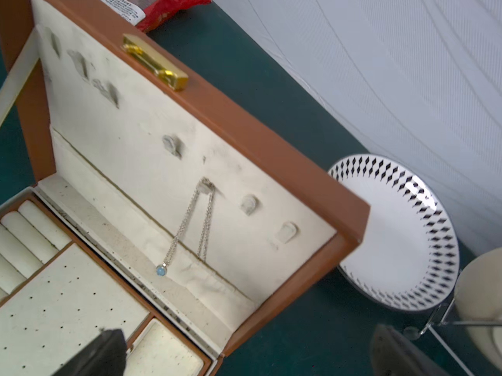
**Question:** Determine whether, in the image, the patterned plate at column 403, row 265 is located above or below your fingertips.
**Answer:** above

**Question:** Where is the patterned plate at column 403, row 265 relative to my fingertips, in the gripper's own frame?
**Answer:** right 22.3 centimeters, down 16.2 centimeters, forward 23.3 centimeters

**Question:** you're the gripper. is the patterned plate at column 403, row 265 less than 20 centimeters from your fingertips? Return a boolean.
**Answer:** false

